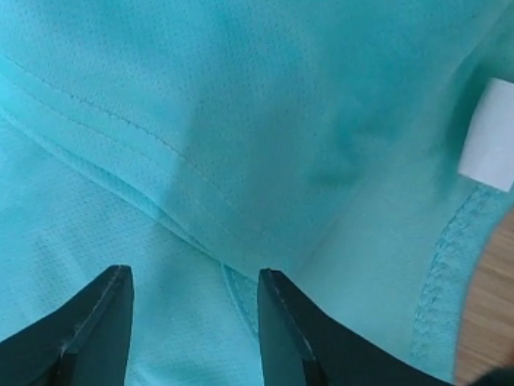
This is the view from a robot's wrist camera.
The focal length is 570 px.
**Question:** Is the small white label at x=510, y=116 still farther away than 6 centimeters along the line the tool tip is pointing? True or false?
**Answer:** False.

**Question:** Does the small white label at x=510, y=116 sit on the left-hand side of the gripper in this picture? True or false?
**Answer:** False.

